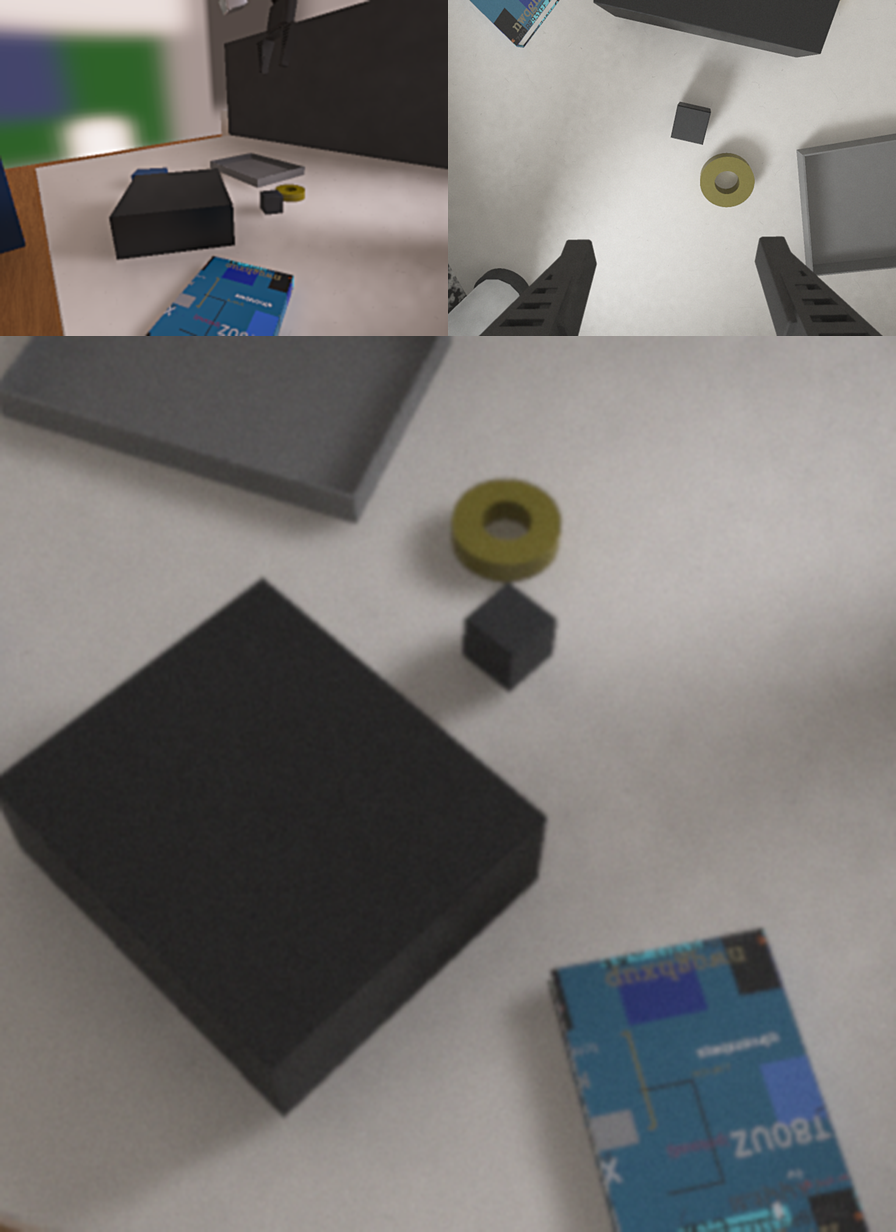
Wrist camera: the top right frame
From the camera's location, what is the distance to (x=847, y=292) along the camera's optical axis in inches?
17.15

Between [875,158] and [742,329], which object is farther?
[742,329]

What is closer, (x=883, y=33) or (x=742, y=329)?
(x=883, y=33)

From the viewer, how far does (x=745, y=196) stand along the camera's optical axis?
0.384 metres

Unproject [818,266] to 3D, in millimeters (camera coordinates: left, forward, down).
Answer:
(-208, 418, 140)

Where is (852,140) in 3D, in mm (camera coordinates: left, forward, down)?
(-225, 366, -34)

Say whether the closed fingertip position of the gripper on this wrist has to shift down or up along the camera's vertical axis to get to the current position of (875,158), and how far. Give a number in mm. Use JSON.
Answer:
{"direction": "up", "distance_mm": 45}

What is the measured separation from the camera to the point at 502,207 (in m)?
0.448

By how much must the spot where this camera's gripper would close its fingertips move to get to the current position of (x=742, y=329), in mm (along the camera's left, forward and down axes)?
(-113, 362, 228)

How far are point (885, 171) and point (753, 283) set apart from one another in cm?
23.7

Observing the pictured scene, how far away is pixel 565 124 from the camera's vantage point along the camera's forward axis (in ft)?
1.302

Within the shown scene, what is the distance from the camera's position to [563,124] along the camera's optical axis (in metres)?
0.397

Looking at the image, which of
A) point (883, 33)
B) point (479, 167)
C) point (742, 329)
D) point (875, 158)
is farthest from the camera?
point (742, 329)

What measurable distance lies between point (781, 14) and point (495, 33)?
338mm

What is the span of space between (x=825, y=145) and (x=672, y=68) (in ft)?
0.706

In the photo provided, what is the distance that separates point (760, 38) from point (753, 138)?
135 millimetres

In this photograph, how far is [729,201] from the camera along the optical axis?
0.388m

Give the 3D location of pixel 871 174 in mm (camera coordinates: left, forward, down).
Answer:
(-256, 375, 8)

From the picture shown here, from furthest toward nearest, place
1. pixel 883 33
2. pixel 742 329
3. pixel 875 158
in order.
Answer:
pixel 742 329 > pixel 875 158 > pixel 883 33

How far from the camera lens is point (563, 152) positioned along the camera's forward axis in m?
0.410

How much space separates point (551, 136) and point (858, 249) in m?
0.453

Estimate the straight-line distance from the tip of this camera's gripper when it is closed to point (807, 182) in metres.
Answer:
0.326

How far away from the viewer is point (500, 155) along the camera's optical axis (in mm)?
421

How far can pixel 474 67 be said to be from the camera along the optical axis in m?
0.385

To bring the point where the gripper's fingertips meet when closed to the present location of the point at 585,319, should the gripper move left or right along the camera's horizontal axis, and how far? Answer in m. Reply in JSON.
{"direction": "left", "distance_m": 0.149}

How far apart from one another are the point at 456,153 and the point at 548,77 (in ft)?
0.613

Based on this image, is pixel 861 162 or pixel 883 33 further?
pixel 861 162
